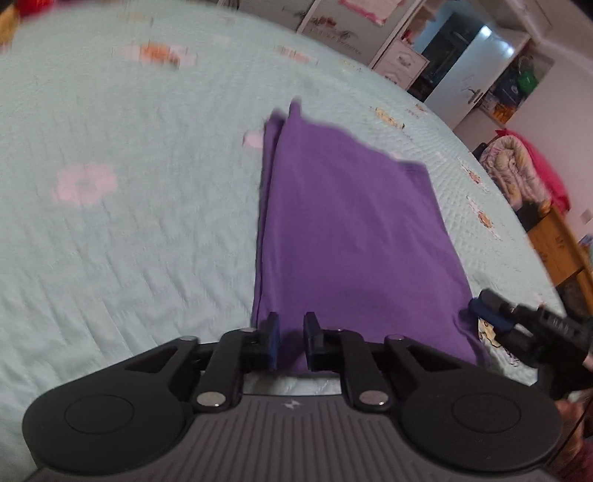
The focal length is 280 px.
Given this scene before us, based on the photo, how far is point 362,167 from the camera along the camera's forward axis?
0.33 meters

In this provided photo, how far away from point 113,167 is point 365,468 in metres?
0.24

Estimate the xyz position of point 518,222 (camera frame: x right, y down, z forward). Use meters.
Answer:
(0.968, -0.124, 0.886)

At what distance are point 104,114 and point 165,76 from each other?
0.14m

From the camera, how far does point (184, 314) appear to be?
0.488ft

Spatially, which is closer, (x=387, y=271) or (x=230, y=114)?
(x=387, y=271)

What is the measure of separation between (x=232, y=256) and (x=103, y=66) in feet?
1.15

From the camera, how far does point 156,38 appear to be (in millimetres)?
374

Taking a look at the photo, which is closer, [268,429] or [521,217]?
[268,429]

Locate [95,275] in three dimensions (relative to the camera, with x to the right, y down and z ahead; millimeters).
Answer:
(-117, 14, 132)

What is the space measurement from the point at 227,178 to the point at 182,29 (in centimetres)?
56.8

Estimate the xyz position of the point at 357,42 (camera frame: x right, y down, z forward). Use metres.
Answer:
(0.533, -1.724, 1.756)

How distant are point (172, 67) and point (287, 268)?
0.36 metres

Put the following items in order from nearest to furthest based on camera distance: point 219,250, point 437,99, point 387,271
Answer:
point 219,250 < point 387,271 < point 437,99

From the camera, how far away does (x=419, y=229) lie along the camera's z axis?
306 millimetres

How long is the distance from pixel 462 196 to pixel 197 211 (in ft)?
2.08

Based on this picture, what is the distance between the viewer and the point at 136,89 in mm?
250

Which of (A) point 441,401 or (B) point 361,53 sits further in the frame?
(B) point 361,53

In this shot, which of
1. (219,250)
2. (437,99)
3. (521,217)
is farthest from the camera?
(437,99)

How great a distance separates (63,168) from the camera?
0.505 feet

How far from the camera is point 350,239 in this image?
0.24 metres

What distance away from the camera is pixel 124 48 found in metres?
0.30

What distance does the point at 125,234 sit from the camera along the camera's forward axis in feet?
0.51
